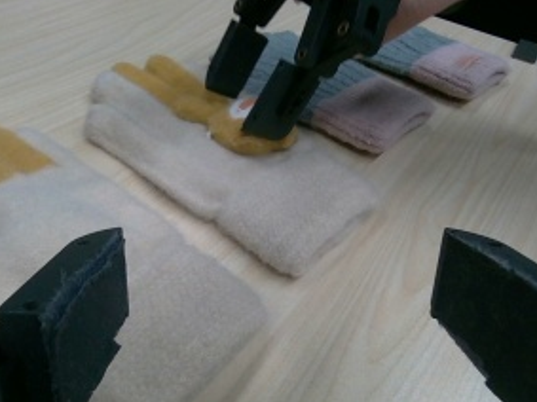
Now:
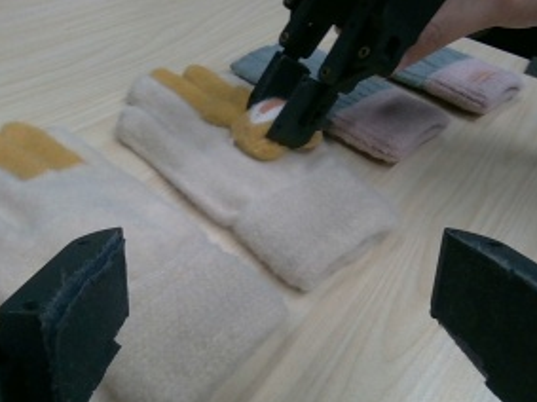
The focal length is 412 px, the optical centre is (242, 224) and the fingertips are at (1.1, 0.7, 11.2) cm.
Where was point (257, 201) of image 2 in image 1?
[239, 192]
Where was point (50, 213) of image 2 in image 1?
[15, 219]
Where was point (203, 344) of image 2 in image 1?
[176, 353]
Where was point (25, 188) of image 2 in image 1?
out of view
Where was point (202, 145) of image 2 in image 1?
[177, 140]
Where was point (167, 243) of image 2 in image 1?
[141, 247]
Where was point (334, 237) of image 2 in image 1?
[320, 220]
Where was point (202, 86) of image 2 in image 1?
[168, 79]
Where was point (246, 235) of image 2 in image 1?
[231, 226]
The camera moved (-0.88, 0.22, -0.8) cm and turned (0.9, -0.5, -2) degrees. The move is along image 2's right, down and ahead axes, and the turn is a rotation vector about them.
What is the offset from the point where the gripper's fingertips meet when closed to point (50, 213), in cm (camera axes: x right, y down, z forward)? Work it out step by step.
In image 1: (15, 219)
Lens distortion: small
With the camera's turn undone = (15, 219) rotated by (-0.9, 0.5, 2) degrees = (20, 218)
Parallax in x = 20 - 50 = -30 px
Pixels from centre = 20 - 242 = -222 px
Depth = (focal length * move right - pixels from centre * move ahead) / parallax = (412 * (-0.88) - (-222) * (-0.8)) / (-30) = (-362.56 - 177.6) / (-30) = -540.16 / (-30) = 18.0 cm
Right of the camera = (x - centre x) * depth / focal length = (50 - 242) * 18.0 / 412 = -8.4 cm
Down from the camera = (y - centre y) * depth / focal length = (213 - 224) * 18.0 / 412 = -0.5 cm
Offset = (right, down, depth) - fingertips = (-8.4, -0.5, 18.0) - (1.1, 0.7, 11.2) = (-9.5, -1.2, 6.8) cm
Is that point where the fingertips would close? no
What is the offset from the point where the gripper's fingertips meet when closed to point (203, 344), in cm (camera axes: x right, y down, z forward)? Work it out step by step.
In image 1: (176, 353)
Lens distortion: small
With the camera's turn undone = (176, 353) rotated by (-0.9, 0.5, 2) degrees = (175, 358)
Parallax in x = 175 - 203 = -28 px
Pixels from centre = 175 - 242 = -67 px
Depth = (focal length * move right - pixels from centre * move ahead) / parallax = (412 * (-0.88) - (-67) * (-0.8)) / (-28) = (-362.56 - 53.6) / (-28) = -416.16 / (-28) = 14.9 cm
Right of the camera = (x - centre x) * depth / focal length = (203 - 242) * 14.9 / 412 = -1.4 cm
Down from the camera = (y - centre y) * depth / focal length = (344 - 224) * 14.9 / 412 = 4.3 cm
Offset = (right, down, depth) - fingertips = (-1.4, 4.3, 14.9) - (1.1, 0.7, 11.2) = (-2.5, 3.6, 3.7) cm
Is that point where the fingertips would close? no
